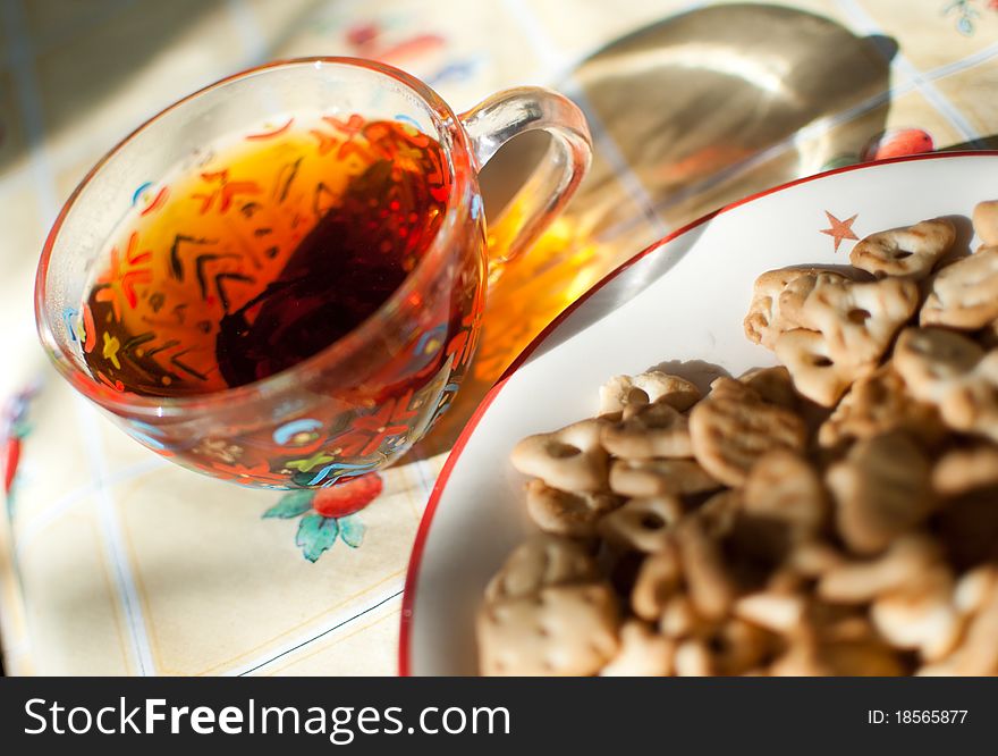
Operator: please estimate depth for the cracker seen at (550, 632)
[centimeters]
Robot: 21.7
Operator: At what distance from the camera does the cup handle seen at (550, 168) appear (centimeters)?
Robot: 27.8
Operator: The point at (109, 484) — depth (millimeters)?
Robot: 288
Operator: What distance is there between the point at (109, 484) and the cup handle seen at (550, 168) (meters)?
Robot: 0.120
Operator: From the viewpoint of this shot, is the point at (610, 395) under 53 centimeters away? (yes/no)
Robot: Yes
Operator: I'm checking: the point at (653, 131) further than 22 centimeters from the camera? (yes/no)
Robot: Yes
